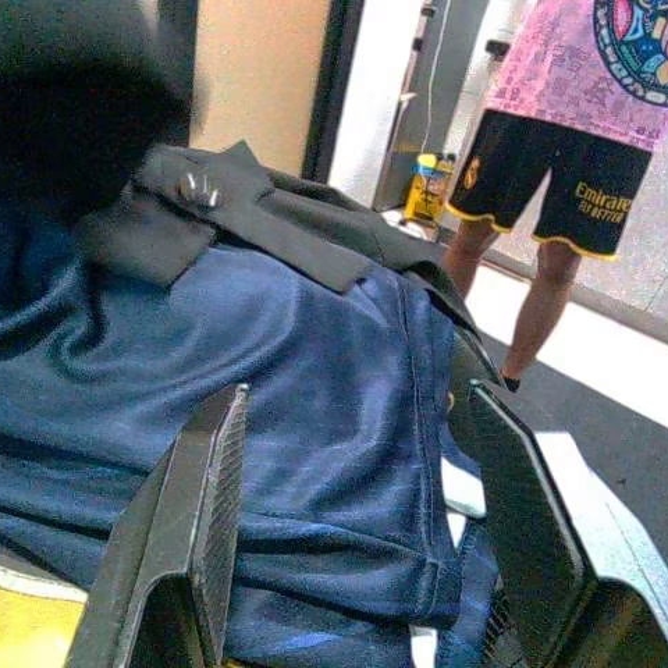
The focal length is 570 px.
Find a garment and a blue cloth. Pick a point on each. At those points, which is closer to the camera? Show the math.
Garment: pixel (596, 170), depth ≈ 98.2 cm
Blue cloth: pixel (39, 376), depth ≈ 14.7 cm
Depths: 14.7 < 98.2
Closer: blue cloth
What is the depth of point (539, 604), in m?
0.079
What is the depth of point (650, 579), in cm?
6.7
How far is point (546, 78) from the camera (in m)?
0.964
